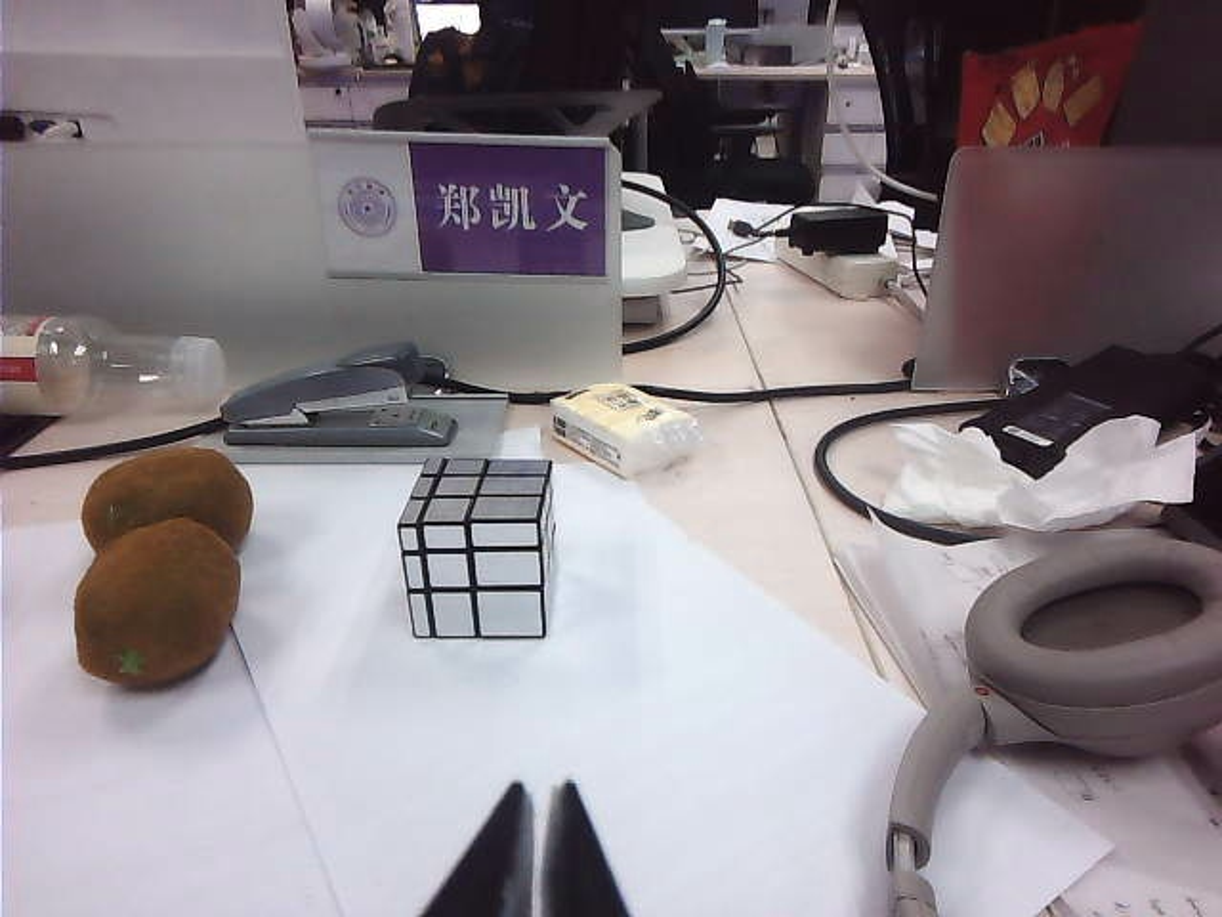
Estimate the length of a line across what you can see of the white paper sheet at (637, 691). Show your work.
True size ≈ 24.9 cm
Opposite edges: (260, 691), (894, 691)
Size in pixels = 894 − 260 = 634 px
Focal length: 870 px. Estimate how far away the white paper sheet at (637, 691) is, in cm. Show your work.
Depth = focal length × true size / size in pixels = 870 × 24.9 / 634 = 34.2 cm
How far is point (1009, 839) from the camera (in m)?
0.281
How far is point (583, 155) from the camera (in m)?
0.531
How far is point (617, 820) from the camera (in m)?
0.288
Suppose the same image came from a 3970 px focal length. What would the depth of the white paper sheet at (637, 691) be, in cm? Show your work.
Depth = focal length × true size / size in pixels = 3970 × 24.9 / 634 = 155.9 cm
